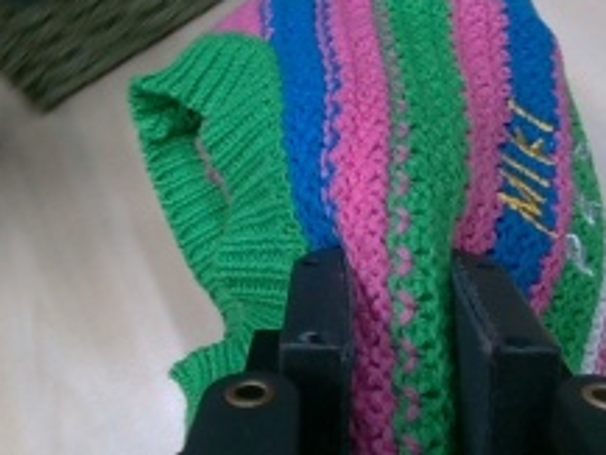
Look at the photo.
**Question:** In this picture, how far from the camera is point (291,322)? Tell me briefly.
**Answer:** 75 mm.

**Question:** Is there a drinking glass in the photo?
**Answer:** No, there is no drinking glass in view.

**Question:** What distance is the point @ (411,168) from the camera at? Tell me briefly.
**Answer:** About 100 mm from the camera.

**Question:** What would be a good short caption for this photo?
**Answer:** Gripper holding a striped knitted item

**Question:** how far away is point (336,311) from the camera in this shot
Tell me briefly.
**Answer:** Looks like 78 mm.

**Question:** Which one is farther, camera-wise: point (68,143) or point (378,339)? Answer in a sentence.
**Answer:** Point (68,143) is the more distant one.

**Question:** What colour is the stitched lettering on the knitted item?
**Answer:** Yellow

